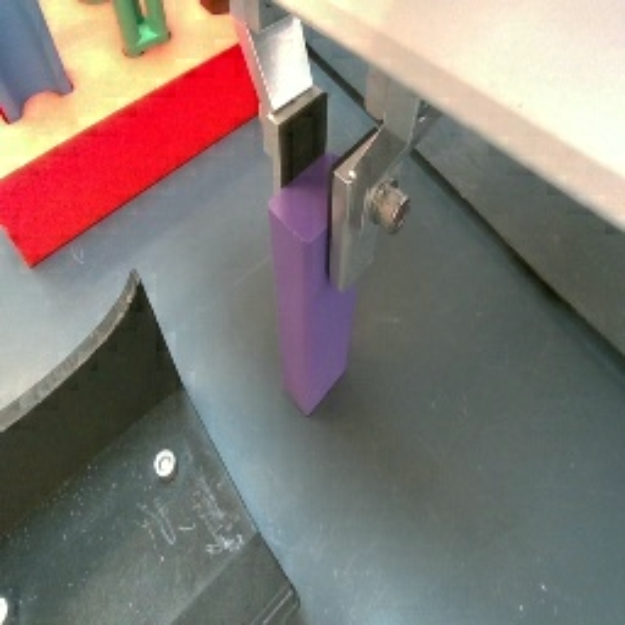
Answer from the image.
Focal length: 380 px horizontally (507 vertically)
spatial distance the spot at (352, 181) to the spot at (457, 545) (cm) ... 14.4
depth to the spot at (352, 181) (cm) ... 11.3
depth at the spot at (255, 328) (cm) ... 22.7
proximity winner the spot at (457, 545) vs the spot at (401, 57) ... spot at (401, 57)
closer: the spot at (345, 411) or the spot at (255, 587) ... spot at (255, 587)
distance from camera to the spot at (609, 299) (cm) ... 22.1
